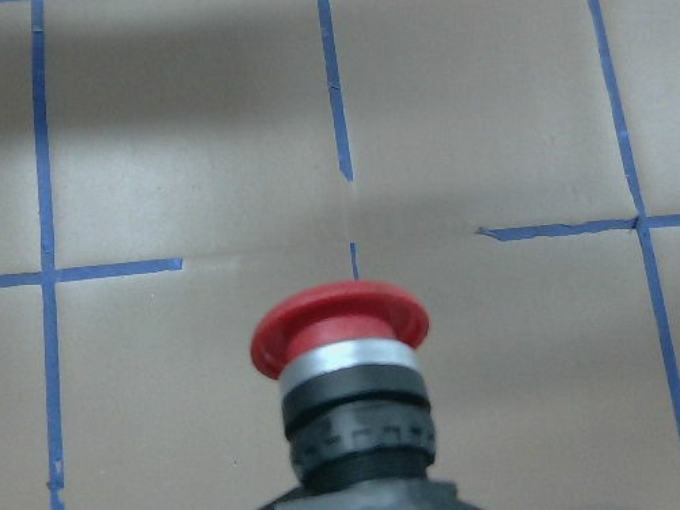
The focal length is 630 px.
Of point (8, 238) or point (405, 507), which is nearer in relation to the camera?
point (405, 507)

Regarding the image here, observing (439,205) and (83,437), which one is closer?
(83,437)

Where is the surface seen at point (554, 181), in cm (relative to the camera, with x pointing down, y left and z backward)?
(-6.1, -17.7, -53.2)

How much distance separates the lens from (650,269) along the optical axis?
1.726 feet

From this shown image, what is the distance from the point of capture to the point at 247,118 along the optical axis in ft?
1.686

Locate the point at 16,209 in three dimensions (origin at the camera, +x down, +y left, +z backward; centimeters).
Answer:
(-3.5, 25.1, -47.9)

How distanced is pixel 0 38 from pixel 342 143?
11.53 inches

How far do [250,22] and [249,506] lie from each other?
1.271 ft

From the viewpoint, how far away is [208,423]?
0.464m

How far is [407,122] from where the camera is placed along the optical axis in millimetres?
528

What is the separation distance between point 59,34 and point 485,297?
40.8cm

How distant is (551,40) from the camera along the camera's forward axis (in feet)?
1.829

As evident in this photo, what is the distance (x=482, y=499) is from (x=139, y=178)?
36.1 cm

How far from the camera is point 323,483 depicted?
12.2 centimetres

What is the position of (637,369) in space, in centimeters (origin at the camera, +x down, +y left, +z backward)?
(9.1, -23.4, -50.8)

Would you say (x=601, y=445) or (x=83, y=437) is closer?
(x=83, y=437)

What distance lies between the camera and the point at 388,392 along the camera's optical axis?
0.126 metres

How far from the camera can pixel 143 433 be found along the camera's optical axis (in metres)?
0.458

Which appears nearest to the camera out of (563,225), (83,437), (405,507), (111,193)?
(405,507)

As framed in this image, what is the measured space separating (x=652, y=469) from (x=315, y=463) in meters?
0.462

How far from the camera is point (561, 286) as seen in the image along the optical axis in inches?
20.27

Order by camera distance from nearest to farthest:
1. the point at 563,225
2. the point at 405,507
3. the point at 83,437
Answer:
the point at 405,507, the point at 83,437, the point at 563,225
